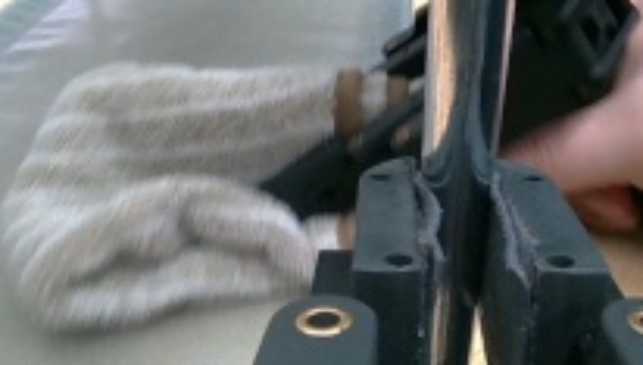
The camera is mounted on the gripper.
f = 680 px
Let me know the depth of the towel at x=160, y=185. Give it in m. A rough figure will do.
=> 0.23 meters.
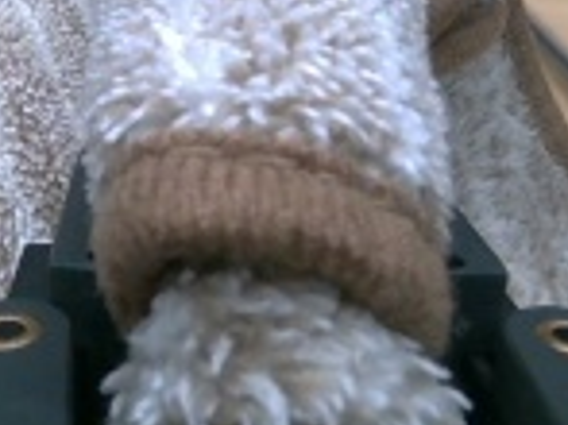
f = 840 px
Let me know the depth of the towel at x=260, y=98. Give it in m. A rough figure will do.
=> 0.08 meters.
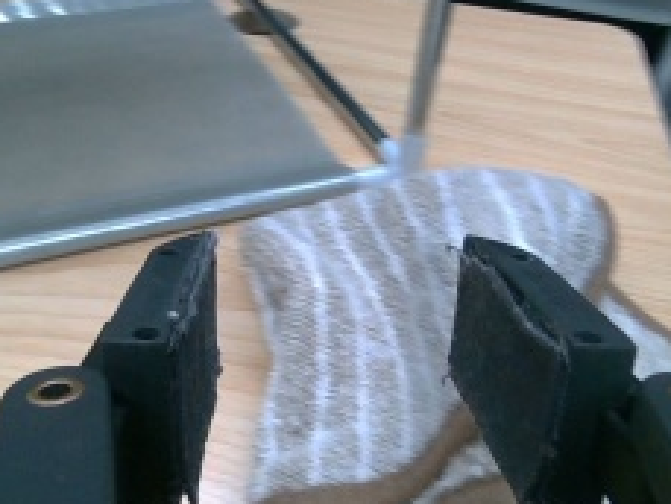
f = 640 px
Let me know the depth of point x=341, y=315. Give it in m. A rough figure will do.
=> 0.18 meters.
